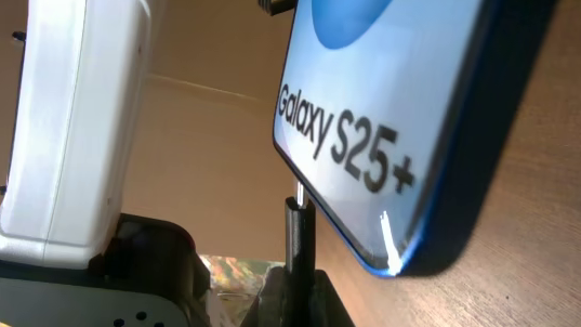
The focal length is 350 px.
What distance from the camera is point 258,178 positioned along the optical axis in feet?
2.857

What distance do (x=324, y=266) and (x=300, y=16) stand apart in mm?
658

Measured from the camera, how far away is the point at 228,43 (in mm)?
788

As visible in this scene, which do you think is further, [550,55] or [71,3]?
[550,55]

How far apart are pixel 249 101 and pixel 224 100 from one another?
0.057 m

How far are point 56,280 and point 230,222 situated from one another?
0.676 meters

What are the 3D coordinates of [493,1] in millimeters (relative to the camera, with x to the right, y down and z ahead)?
(19, -15, 32)

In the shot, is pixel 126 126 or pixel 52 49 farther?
pixel 126 126

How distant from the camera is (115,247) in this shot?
0.251m

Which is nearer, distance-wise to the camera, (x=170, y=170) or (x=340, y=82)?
(x=340, y=82)

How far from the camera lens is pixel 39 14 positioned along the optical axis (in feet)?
0.570

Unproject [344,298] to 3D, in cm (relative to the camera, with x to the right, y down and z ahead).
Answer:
(9.3, 23.0, 60.1)

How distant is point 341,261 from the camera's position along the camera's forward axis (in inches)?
25.01

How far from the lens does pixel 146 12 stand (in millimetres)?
184

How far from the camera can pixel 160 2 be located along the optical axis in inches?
7.87

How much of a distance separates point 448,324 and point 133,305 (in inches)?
12.40

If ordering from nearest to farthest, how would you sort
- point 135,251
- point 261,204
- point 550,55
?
1. point 135,251
2. point 550,55
3. point 261,204

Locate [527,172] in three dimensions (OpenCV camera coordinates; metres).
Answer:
(0.213, 0.008, 0.305)

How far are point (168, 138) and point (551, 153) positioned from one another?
716 millimetres

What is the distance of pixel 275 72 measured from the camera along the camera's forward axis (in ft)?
2.707

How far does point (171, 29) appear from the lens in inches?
29.74

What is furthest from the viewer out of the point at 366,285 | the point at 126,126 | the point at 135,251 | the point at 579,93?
the point at 366,285

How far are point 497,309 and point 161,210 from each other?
0.707 meters
